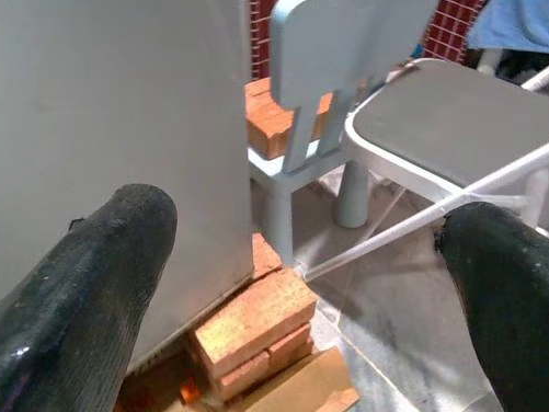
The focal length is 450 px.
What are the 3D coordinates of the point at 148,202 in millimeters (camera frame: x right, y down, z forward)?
(-25, -1, 88)

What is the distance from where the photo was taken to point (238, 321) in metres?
0.70

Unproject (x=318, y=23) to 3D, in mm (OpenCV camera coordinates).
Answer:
(58, -244, 584)

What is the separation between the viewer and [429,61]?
86.8 centimetres

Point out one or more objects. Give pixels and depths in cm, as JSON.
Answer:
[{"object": "little blue chair", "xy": [339, 59], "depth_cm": 66.3}]

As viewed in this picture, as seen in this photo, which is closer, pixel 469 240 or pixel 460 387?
pixel 469 240

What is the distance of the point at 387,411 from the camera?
0.79 m

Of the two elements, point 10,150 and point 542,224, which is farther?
point 542,224

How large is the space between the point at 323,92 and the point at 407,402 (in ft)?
1.86

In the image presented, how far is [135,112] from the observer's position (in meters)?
0.41

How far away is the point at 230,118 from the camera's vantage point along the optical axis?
50.6 centimetres

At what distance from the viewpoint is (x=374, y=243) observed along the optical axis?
76.2cm

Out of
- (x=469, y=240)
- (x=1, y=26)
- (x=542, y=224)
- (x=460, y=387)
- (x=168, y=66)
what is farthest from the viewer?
(x=460, y=387)

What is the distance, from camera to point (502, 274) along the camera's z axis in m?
0.08

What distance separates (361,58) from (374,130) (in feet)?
0.39

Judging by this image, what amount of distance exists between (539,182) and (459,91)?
315 mm

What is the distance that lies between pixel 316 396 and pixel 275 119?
498mm

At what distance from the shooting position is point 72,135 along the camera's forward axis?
37.4cm
